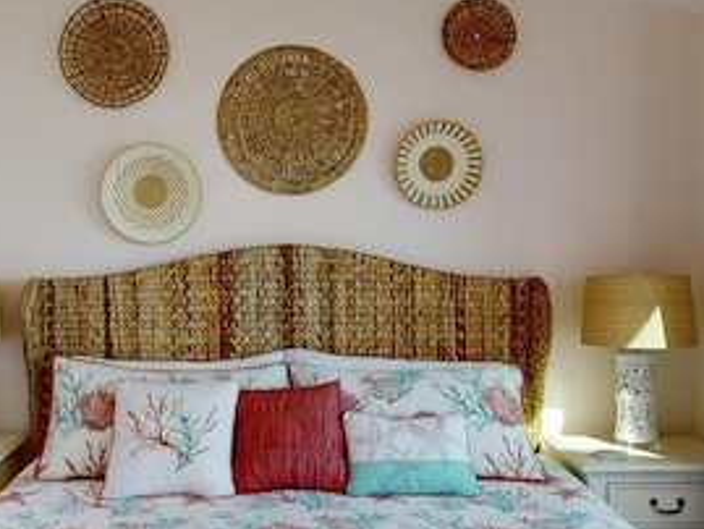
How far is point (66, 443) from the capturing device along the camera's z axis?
240 centimetres

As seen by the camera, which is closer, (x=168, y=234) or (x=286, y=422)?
(x=286, y=422)

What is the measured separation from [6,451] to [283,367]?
3.37 ft

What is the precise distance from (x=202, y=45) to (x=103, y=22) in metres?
0.39

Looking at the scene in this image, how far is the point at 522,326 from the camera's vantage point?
2966mm

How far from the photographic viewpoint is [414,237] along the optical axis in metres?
3.02

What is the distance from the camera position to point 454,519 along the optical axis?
6.94 feet

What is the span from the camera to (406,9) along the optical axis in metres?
3.02

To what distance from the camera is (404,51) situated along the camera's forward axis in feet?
9.93

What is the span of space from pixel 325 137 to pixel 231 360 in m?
0.93

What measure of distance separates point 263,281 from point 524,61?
4.38ft

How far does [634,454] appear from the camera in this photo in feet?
9.12

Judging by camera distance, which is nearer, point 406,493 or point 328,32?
point 406,493

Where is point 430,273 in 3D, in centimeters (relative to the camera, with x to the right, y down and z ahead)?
(28, 3, 296)

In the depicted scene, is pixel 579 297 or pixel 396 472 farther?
pixel 579 297

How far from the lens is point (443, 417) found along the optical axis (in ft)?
8.06

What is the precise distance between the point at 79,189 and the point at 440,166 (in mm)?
1405

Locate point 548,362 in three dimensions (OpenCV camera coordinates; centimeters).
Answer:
(73, 37, 303)

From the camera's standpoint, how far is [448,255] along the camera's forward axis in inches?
119

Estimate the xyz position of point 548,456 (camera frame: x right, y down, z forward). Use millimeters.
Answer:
(703, 703, 2909)

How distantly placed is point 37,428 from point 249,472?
0.98 metres
